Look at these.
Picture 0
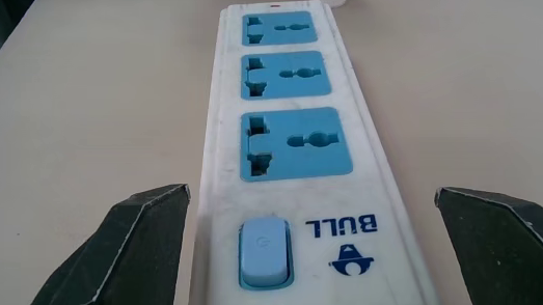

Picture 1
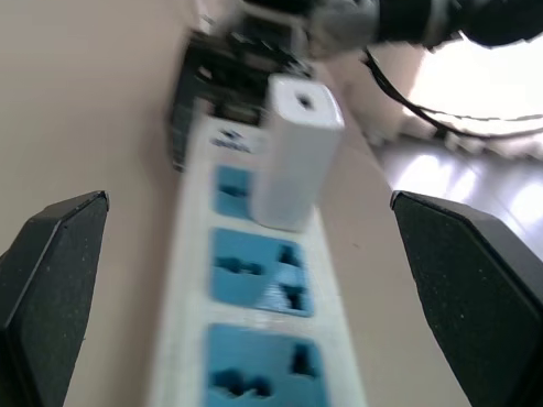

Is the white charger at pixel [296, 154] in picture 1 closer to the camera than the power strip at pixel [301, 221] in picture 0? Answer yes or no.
no
